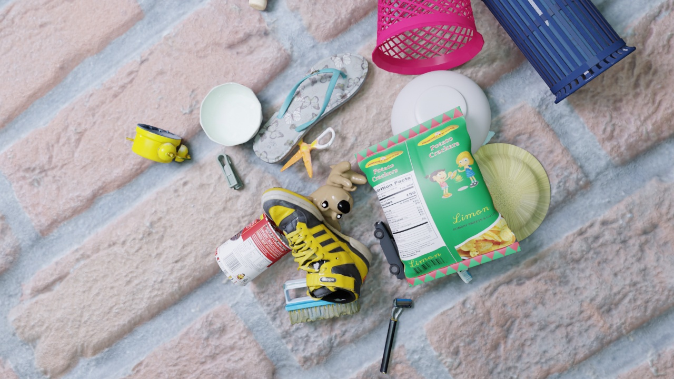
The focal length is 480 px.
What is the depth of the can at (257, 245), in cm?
88.2
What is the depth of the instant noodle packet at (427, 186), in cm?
81.2
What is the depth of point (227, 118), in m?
0.88
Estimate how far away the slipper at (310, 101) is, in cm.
88.4
